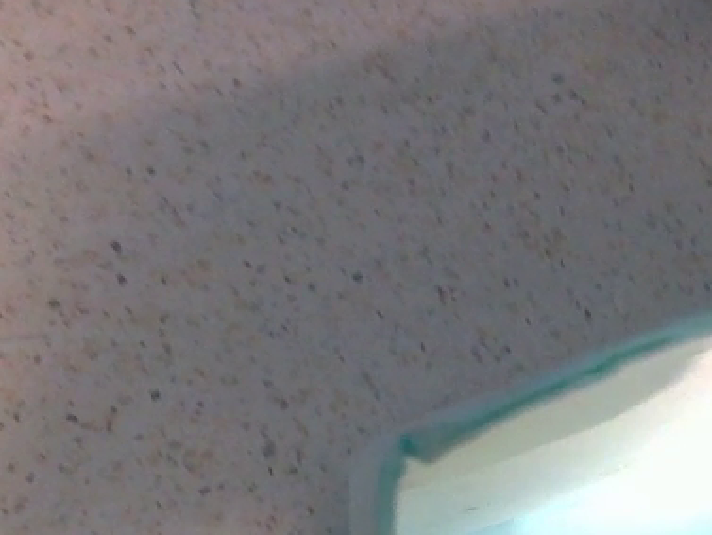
further back: the surface at (663,214) or the box at (665,517): the surface at (663,214)
further back: the surface at (265,384) or the surface at (55,38): the surface at (55,38)
depth of the surface at (397,69): 0.28m
the box at (665,517)–the surface at (663,214) distance: 0.11m
range to the surface at (573,256): 0.25m
the surface at (550,27) distance to camera: 0.29m
